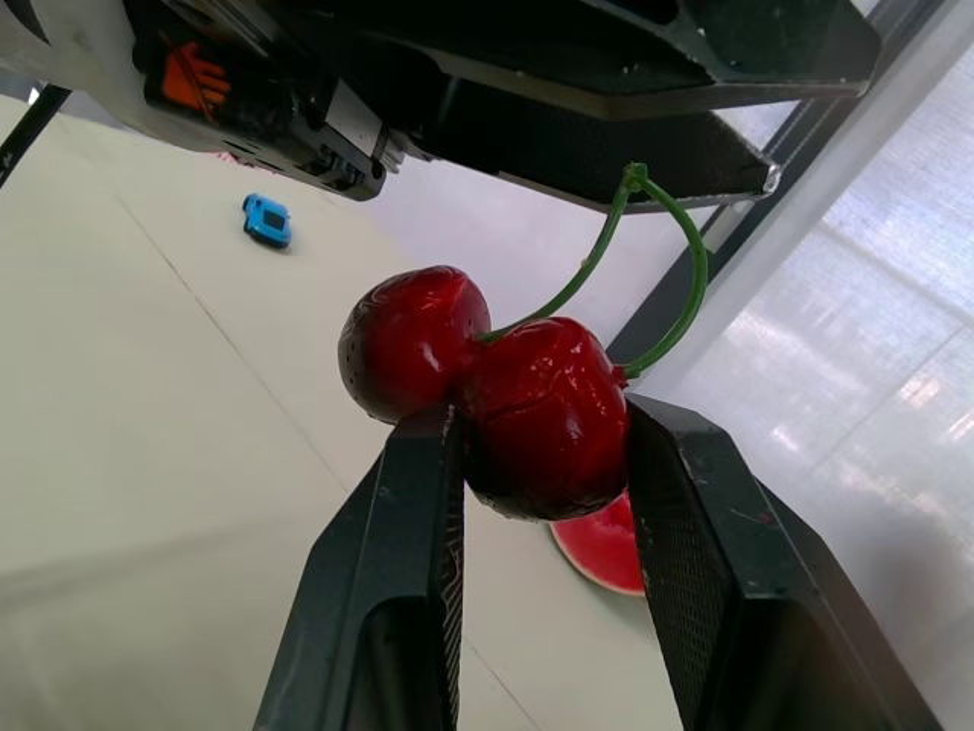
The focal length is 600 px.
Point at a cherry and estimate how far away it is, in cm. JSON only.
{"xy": [407, 343], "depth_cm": 9.9}
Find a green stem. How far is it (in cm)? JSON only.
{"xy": [633, 178], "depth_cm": 9.7}
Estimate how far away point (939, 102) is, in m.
0.652
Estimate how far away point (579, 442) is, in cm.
8.4
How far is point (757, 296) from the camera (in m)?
0.744
